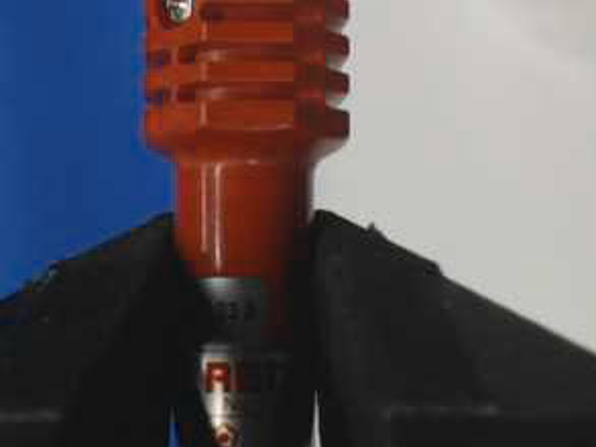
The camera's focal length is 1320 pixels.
| iron pixel | [241, 74] |
